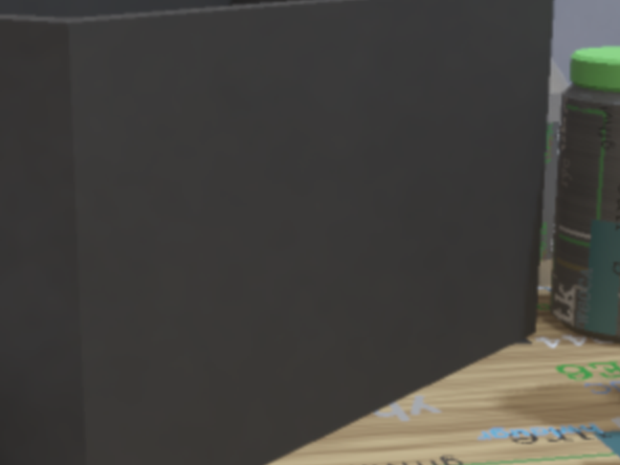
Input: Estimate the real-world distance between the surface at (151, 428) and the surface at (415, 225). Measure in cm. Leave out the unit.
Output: 16.4
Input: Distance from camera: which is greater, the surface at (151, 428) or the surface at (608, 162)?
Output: surface at (608, 162)
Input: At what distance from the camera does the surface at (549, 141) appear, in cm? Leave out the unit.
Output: 70.0
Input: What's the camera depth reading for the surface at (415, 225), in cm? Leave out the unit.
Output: 53.3
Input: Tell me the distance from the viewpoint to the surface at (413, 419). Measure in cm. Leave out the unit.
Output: 52.2
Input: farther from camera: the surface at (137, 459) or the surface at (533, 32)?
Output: surface at (533, 32)
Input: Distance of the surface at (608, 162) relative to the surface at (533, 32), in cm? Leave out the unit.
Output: 7.1
